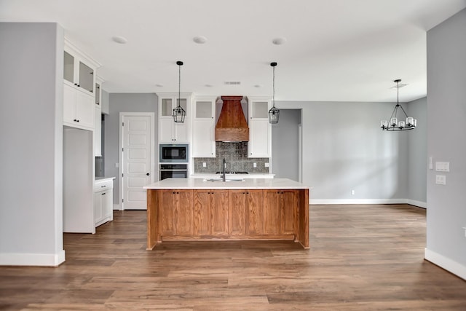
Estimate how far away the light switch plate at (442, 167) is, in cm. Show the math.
Edge pixels: (435, 166), (449, 166)
Physical size: about 16.0 cm
Size in the image = 449 - 435 = 14 px
Focal length: about 250 px
Depth = focal length * physical size / size in the image = 250 * 16.0 / 14 = 285.7 cm
